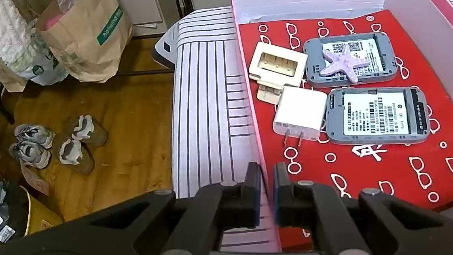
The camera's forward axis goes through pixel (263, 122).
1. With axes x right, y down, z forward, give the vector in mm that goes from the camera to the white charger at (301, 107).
[34, 8, 269]
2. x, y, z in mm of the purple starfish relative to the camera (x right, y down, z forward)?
[81, -37, 295]
